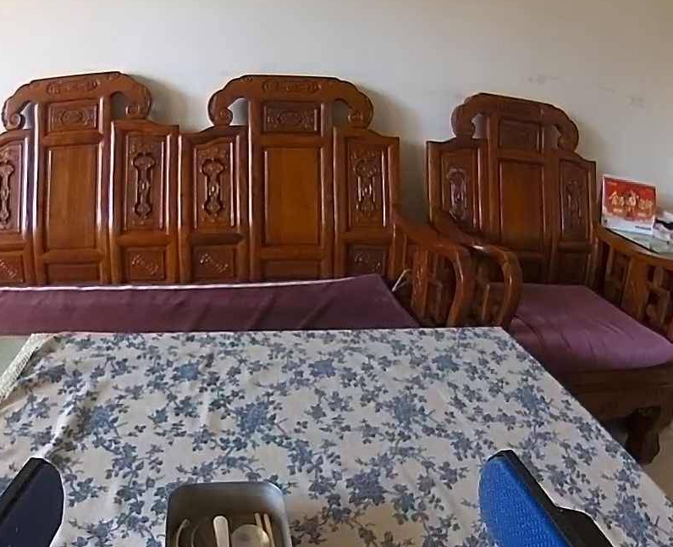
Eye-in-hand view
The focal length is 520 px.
The segment joining the surface at (84, 10) and the surface at (392, 189) has a length of one hundred nineteen centimetres.
The segment joining the surface at (400, 79) and the surface at (42, 152) has a length of one hundred twenty-one centimetres.
The segment joining the surface at (95, 255) and the surface at (631, 45) has a length of two hundred twenty-two centimetres.
The distance from the camera to the surface at (400, 79) comes out to one hundred sixty-eight centimetres.
The picture puts the surface at (84, 10) at a depth of one hundred forty-two centimetres.
The surface at (251, 203) lies at roughly one hundred sixty-one centimetres from the camera.
Seen from the camera, the surface at (392, 189) lies at a depth of one hundred seventy centimetres.
